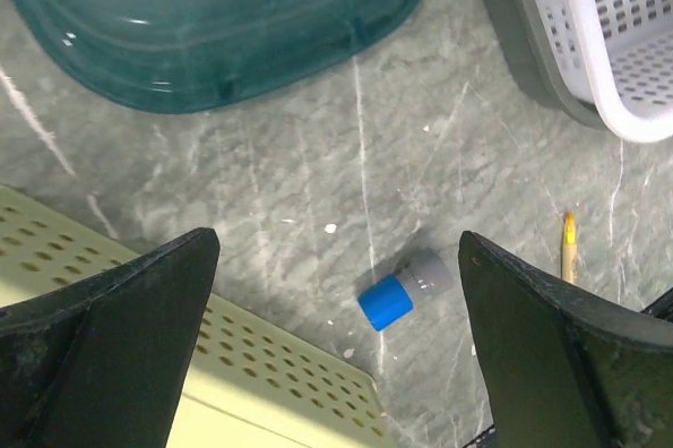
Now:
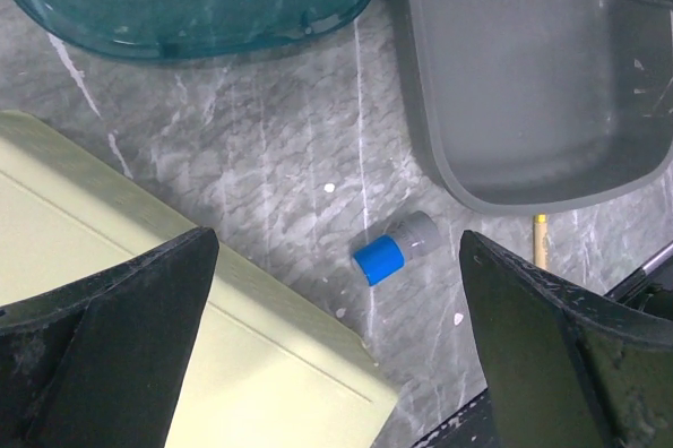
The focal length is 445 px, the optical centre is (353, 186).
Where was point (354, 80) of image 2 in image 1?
[353, 108]
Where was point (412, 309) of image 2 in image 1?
[425, 343]
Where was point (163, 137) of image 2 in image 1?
[146, 193]
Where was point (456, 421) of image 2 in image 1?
[474, 447]
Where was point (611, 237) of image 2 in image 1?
[652, 249]
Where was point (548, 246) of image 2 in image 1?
[578, 267]
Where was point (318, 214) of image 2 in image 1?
[319, 257]
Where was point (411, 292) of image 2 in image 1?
[423, 327]
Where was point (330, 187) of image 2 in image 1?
[332, 227]
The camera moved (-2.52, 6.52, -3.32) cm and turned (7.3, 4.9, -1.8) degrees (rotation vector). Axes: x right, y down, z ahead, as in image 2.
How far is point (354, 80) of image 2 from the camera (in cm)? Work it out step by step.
Match in image 1: (353, 108)
Lens distortion: small
Without the rotation = (353, 108) rotated by (-7.3, -4.9, 1.8) degrees = (317, 165)
Parallax in y = 165 - 80 = 85 px
Pixels from centre = 165 - 186 = -21 px
Depth = (focal length * move down - pixels from centre * move ahead) / parallax = (445 * 6.52 - (-21) * (-3.32)) / 85 = (2901.4 - 69.72) / 85 = 2831.68 / 85 = 33.3 cm
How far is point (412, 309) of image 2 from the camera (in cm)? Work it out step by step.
Match in image 1: (425, 343)
Lens distortion: small
Without the rotation = (425, 343) rotated by (-7.3, -4.9, 1.8) degrees = (383, 410)
Parallax in y = 410 - 309 = 101 px
Pixels from centre = 410 - 186 = 224 px
Depth = (focal length * move down - pixels from centre * move ahead) / parallax = (445 * 6.52 - 224 * (-3.32)) / 101 = (2901.4 - (-743.68)) / 101 = 3645.08 / 101 = 36.1 cm
